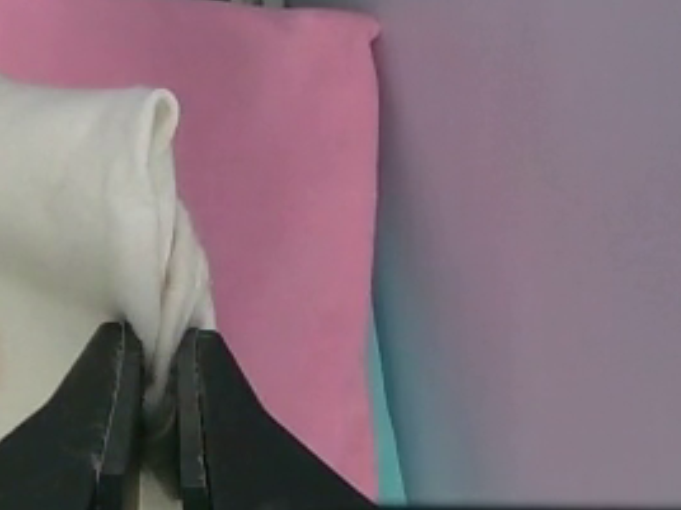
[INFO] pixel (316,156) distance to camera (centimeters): 34.2
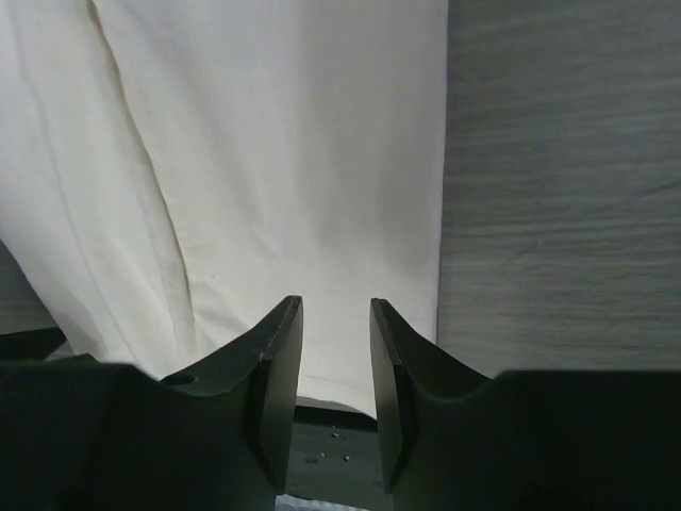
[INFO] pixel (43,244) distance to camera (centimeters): 23.5
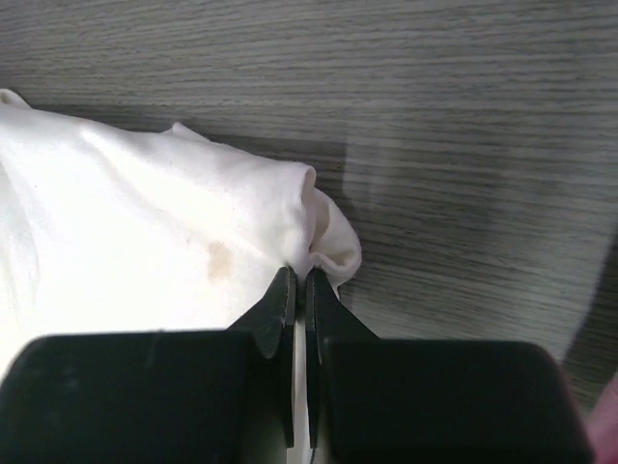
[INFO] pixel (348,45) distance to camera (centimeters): 13.0
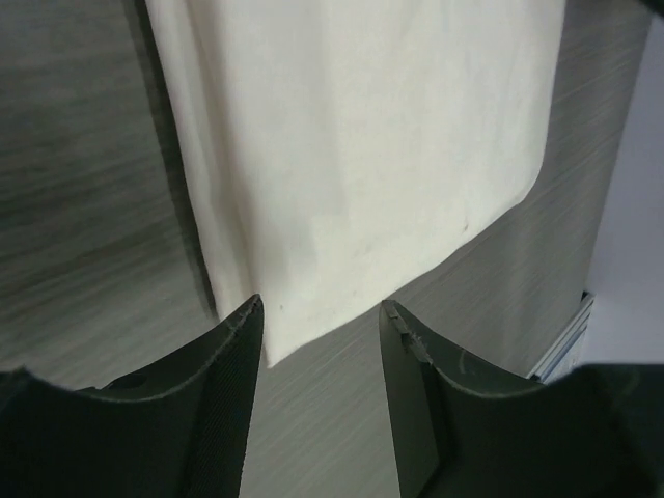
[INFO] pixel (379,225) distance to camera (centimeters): 20.2
